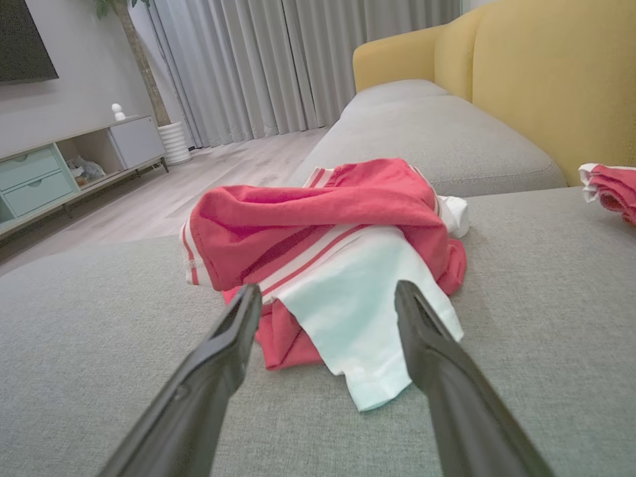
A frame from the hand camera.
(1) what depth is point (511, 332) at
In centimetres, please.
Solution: 19.9cm.
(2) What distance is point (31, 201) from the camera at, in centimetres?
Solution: 187.6cm.
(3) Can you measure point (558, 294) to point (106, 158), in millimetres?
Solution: 2988mm.
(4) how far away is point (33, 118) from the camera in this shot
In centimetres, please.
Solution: 226.4cm.
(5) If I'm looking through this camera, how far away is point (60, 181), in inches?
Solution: 80.6in.
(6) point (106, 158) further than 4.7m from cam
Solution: No.
